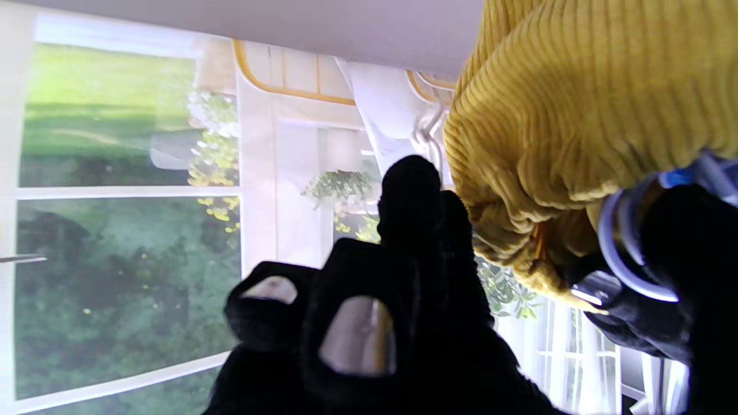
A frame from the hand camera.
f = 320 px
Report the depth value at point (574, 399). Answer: 87 cm
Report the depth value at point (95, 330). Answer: 34 cm
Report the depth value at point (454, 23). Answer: 40 cm
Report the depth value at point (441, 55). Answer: 49 cm
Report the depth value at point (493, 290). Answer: 71 cm
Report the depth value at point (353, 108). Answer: 53 cm
